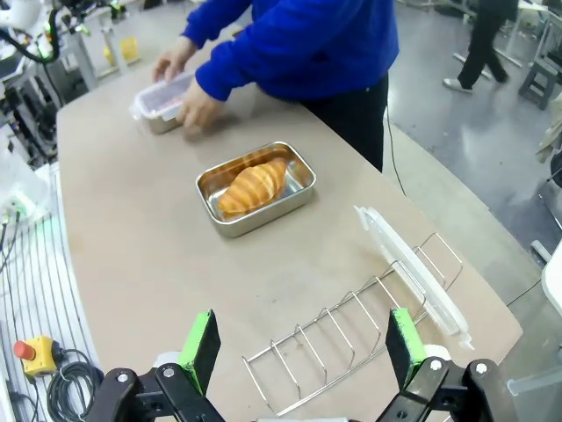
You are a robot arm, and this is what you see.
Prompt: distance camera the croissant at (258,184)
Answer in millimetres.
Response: about 543 mm

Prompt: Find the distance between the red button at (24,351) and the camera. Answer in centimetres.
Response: about 44.4 cm

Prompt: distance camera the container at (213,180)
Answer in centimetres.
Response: about 55.7 cm

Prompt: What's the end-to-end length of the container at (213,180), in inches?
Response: about 7.6 in

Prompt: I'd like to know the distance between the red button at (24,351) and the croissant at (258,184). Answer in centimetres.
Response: about 57.9 cm

